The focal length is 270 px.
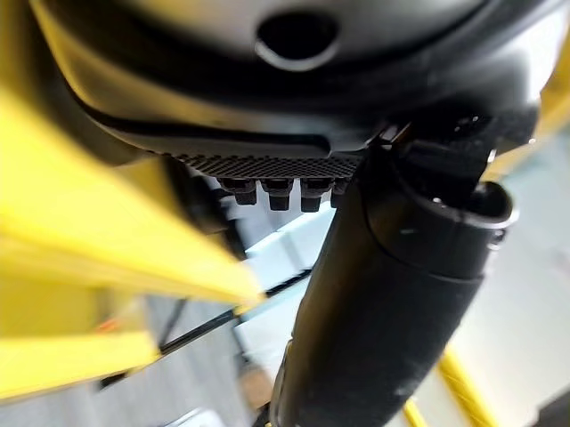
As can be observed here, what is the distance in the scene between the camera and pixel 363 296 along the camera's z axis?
6.2 centimetres

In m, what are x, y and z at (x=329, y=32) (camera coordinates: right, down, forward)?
(0.006, -0.030, 0.042)

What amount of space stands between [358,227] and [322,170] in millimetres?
27

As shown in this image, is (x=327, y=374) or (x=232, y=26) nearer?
(x=232, y=26)

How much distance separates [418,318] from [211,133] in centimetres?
6.1

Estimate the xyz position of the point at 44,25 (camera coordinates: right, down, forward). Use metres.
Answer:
(-0.041, -0.033, 0.043)

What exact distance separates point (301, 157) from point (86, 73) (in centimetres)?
4.3

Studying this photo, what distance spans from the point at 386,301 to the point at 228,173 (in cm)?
5.9

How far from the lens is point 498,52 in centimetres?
4.3

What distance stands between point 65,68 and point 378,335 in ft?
0.280

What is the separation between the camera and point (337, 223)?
66 mm

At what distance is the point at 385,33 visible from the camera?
0.042 meters

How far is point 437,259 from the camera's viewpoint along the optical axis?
55 millimetres

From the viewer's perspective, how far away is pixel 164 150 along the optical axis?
66 millimetres

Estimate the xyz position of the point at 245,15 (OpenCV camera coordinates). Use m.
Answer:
(-0.007, -0.032, 0.041)

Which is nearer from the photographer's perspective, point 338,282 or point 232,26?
point 232,26

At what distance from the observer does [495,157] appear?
53 millimetres

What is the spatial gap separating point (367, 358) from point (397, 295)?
0.021 m

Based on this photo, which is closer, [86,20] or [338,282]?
[86,20]

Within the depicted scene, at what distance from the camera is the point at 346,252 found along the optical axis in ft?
0.209

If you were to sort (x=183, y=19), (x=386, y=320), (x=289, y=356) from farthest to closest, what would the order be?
(x=289, y=356) > (x=386, y=320) > (x=183, y=19)

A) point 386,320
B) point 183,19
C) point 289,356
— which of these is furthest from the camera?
point 289,356

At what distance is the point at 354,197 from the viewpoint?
0.201 ft
